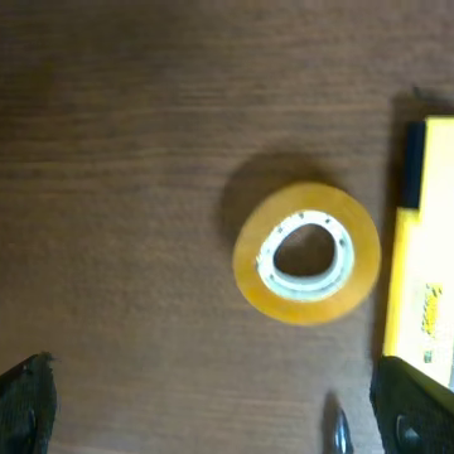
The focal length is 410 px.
Query: Figure out whether the yellow tape roll at (305,300) lies left or right of the hand.
Result: Right
Query: How long is a straight line from the fingertips to the yellow highlighter at (431,212)?
Result: About 10.6 cm
Query: how far away is the yellow tape roll at (305,300) from the camera in this shot
Result: About 16.2 cm
